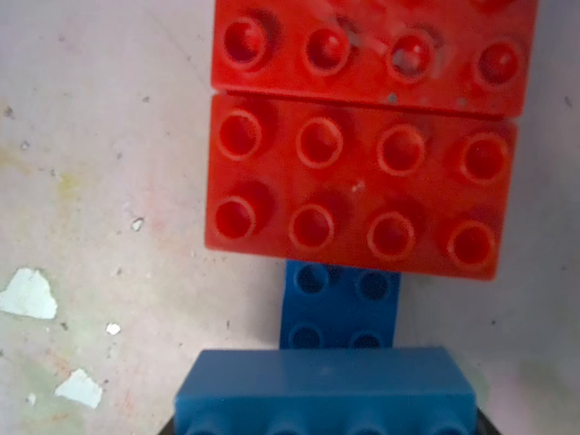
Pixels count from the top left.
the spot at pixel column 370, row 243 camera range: 0.083 m
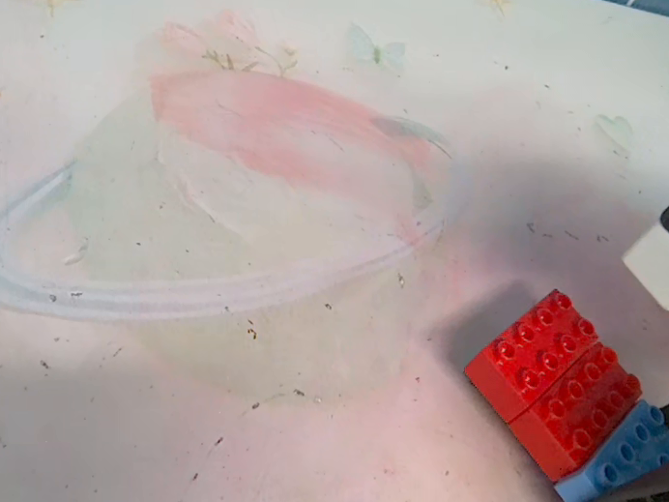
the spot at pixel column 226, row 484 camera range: 0.255 m
